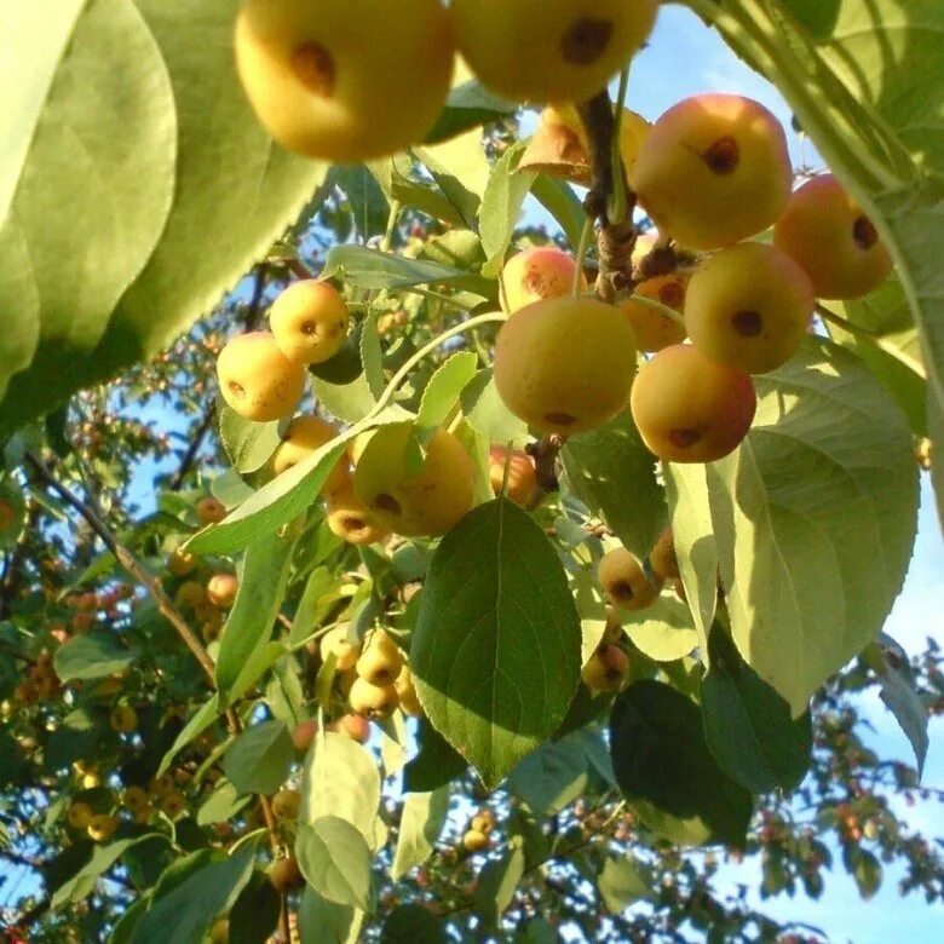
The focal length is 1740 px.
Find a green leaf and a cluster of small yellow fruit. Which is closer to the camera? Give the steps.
Green leaf: at (812, 518), depth ≈ 31.6 cm
Cluster of small yellow fruit: at (712, 298), depth ≈ 26.8 cm
Depths: 26.8 < 31.6
Answer: cluster of small yellow fruit
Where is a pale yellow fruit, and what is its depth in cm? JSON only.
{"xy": [714, 171], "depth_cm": 25.9}
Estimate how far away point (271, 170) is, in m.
0.22
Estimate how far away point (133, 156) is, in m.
0.22
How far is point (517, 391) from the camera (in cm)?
27.6
